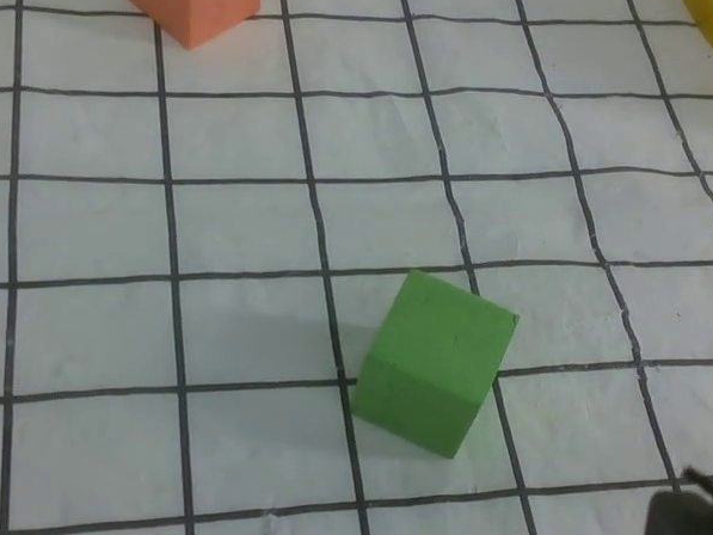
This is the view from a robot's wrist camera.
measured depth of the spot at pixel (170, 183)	14.3 in.
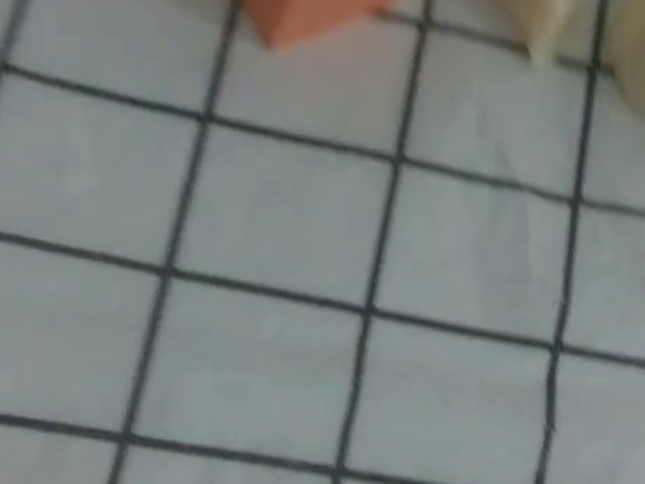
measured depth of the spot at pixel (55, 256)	11.7 in.
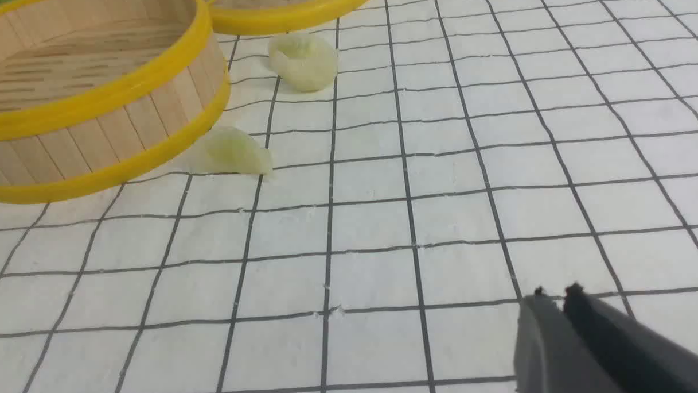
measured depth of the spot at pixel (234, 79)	18.5 in.
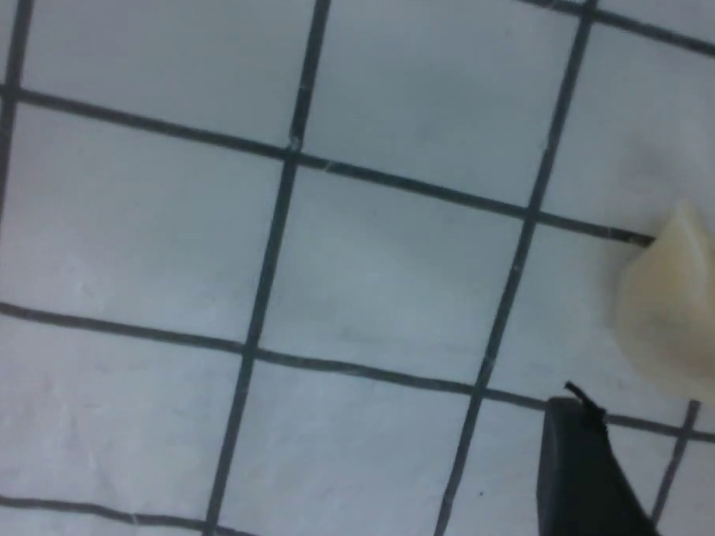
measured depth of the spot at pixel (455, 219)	5.5 in.
